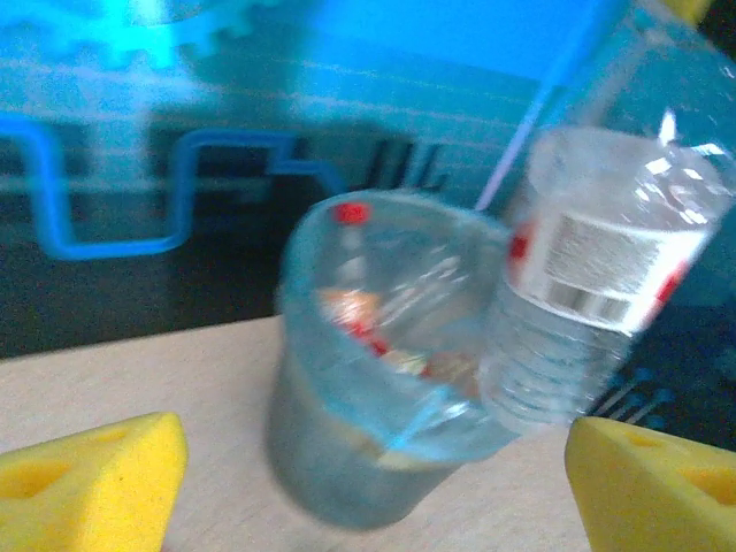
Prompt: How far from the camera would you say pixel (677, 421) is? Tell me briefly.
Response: Around 60.9 cm.

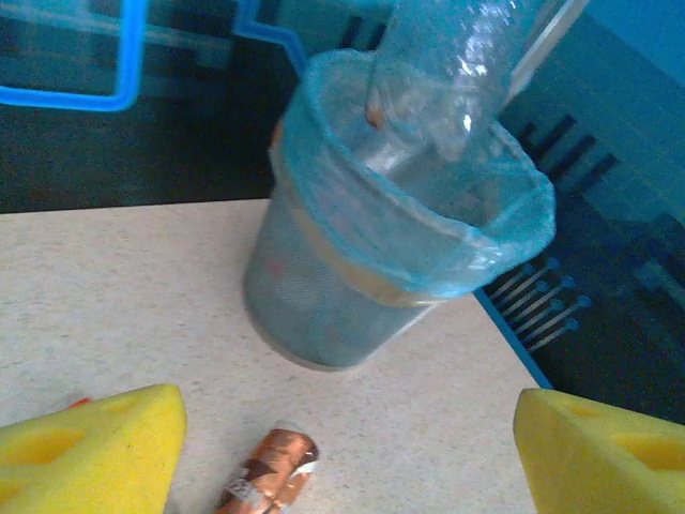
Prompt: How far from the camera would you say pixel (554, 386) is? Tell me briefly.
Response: Around 69.1 cm.

